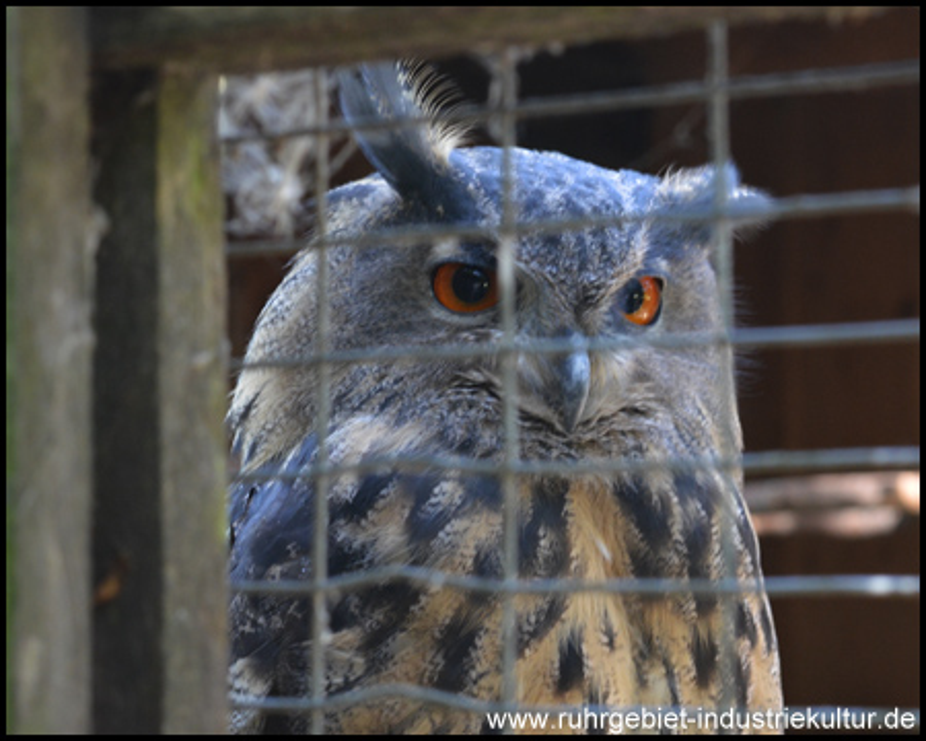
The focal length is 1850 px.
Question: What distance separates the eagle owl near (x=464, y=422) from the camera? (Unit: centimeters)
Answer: 79.8 cm or so.

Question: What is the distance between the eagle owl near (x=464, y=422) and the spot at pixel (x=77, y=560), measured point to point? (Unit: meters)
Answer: Around 0.328 m, point to point.

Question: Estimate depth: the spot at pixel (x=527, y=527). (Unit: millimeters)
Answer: Approximately 769 mm.

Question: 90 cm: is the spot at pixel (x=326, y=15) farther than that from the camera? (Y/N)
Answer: N.

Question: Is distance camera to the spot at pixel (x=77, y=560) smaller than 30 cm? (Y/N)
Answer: N.

